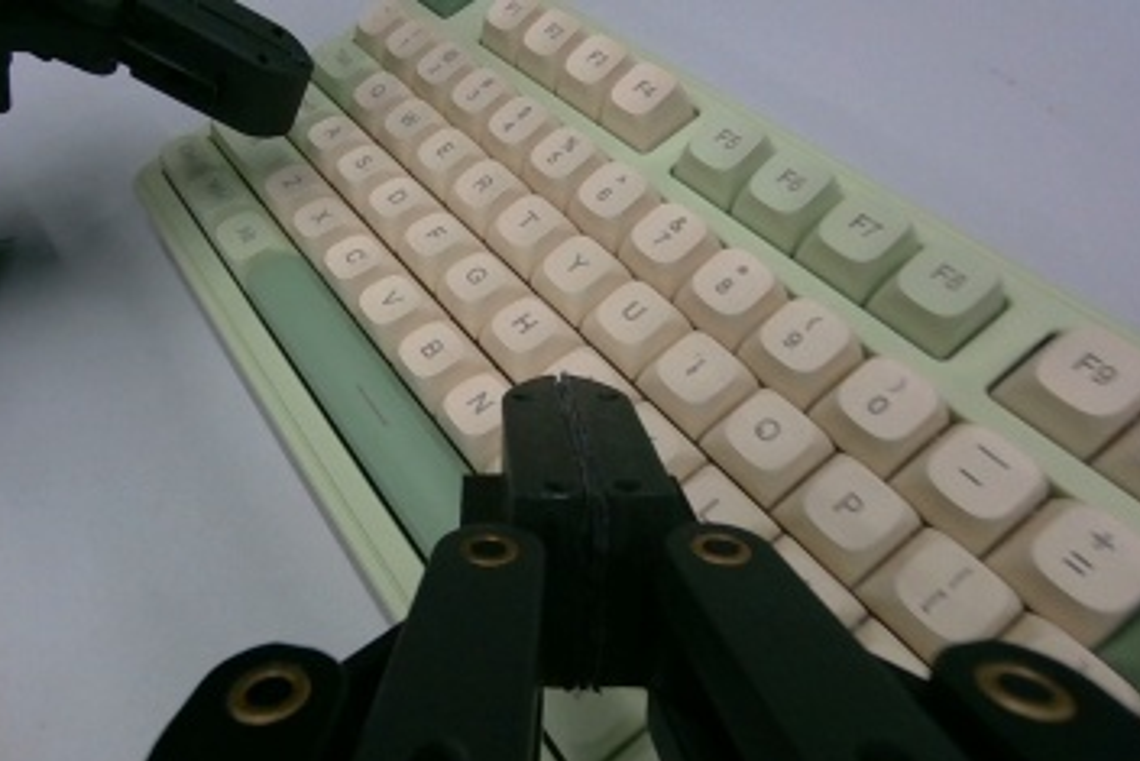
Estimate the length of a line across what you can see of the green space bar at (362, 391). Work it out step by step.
Actual size ≈ 1.7 cm
Opposite edges: (327, 416), (391, 372)
Apparent size = sqrt((391 - 327)^2 + (416 - 372)^2) = 78 px
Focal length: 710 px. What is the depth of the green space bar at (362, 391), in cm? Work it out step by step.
Depth = focal length * actual size / apparent size = 710 * 1.7 / 78 = 15.5 cm
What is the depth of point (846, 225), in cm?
14.5
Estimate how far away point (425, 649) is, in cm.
5.6
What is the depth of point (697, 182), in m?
0.168
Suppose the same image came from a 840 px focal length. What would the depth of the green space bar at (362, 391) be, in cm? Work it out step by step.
Depth = focal length * actual size / apparent size = 840 * 1.7 / 78 = 18.3 cm
